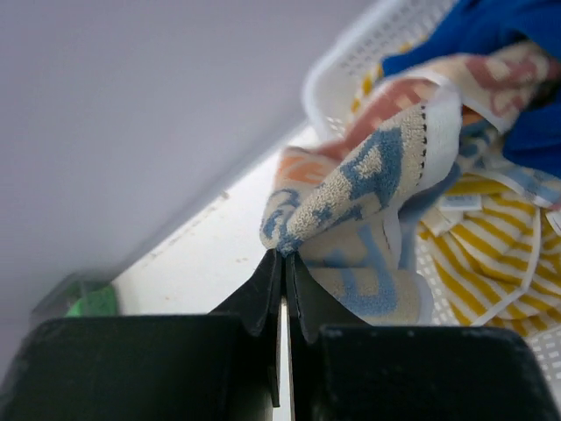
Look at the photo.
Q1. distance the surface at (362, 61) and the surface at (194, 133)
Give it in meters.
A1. I'd say 0.217 meters.

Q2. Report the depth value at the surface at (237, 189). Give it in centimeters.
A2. The camera is 56.0 centimeters from the surface at (237, 189).

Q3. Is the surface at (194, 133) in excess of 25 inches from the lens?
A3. no

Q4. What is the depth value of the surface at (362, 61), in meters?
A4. I'd say 0.347 meters.

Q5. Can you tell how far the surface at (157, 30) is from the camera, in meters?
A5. 0.288 meters, roughly.

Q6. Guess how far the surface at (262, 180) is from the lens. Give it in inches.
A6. Estimated at 20.9 inches.

